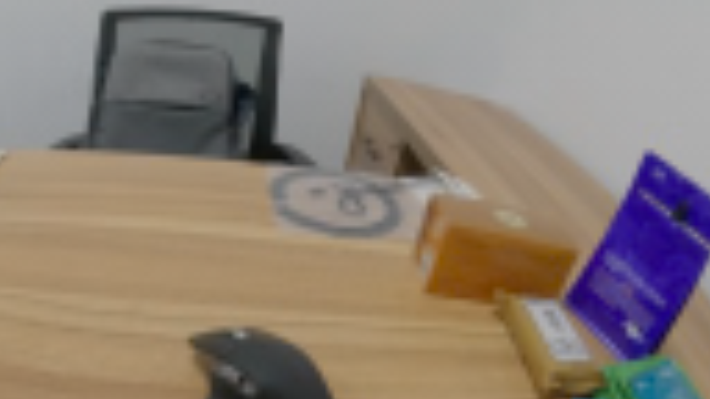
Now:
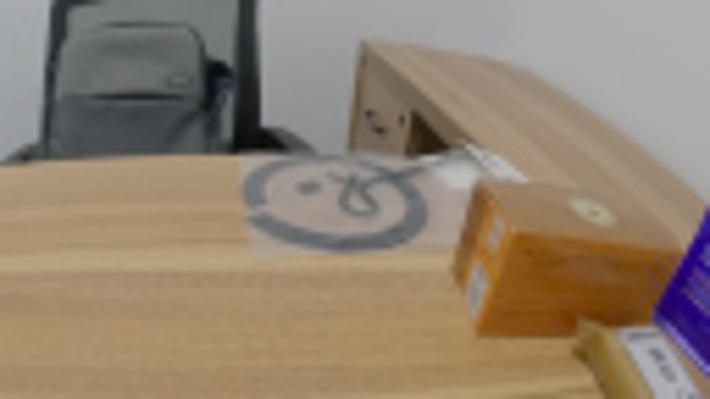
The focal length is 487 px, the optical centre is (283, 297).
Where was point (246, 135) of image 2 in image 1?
[261, 148]
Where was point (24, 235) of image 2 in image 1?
[111, 203]
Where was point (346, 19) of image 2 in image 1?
[355, 51]
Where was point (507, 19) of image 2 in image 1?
[499, 63]
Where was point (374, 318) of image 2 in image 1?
[357, 276]
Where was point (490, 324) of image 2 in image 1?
[434, 286]
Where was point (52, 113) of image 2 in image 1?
[99, 112]
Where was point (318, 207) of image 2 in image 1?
[323, 206]
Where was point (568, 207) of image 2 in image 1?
[492, 214]
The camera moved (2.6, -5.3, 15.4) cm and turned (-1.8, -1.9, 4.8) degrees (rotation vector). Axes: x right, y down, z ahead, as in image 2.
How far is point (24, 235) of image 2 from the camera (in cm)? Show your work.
In image 1: (111, 203)
Lens distortion: too large to triangulate
Depth by eye ≈ 34.1 cm
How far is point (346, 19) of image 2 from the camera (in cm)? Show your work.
In image 1: (355, 51)
Lens distortion: too large to triangulate
Depth by eye ≈ 131.9 cm
